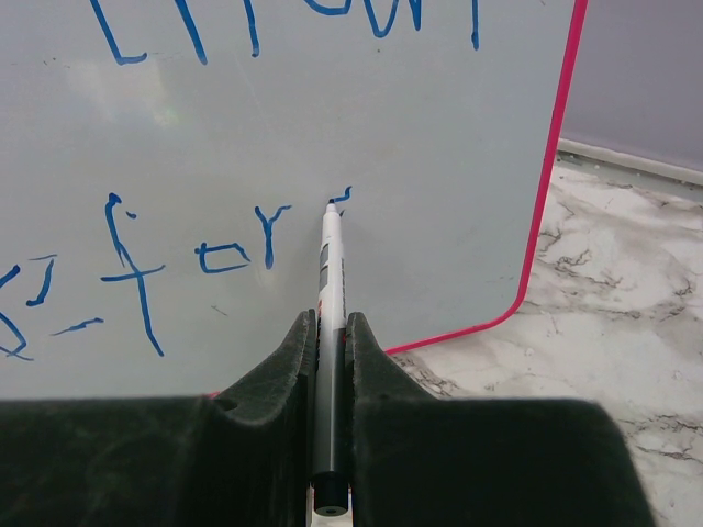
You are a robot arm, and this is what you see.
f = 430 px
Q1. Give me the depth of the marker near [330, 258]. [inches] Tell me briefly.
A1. About 6.6 in.

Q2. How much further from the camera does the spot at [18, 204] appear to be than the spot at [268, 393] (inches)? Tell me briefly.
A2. 3.3 in more distance.

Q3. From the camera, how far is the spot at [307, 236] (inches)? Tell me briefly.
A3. It's about 8.2 in away.

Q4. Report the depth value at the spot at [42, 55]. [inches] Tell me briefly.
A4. Estimated at 5.5 in.

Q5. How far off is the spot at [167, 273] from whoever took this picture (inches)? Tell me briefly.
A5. Its depth is about 8.0 in.

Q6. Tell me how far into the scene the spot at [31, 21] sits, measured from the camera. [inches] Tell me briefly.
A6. It's 5.2 in away.

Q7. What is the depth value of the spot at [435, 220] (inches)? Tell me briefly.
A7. About 8.6 in.

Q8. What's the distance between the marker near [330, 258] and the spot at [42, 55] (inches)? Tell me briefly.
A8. The distance is about 4.6 in.

